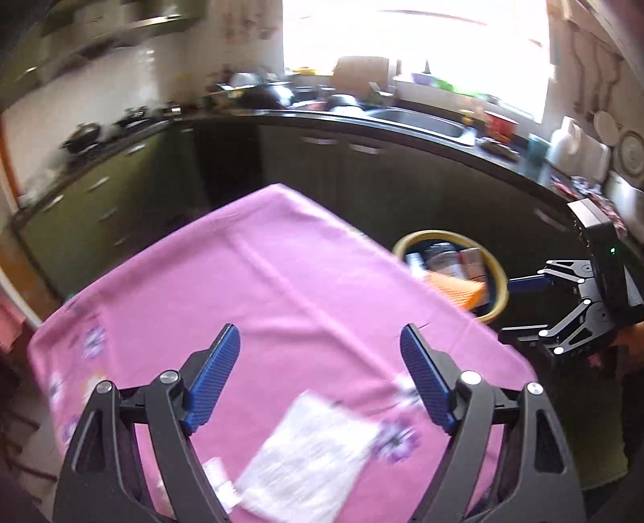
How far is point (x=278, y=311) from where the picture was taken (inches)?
11.4 inches

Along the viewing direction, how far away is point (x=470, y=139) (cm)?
62.5 centimetres

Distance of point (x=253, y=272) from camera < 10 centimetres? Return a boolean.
False

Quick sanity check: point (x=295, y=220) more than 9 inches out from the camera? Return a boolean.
True

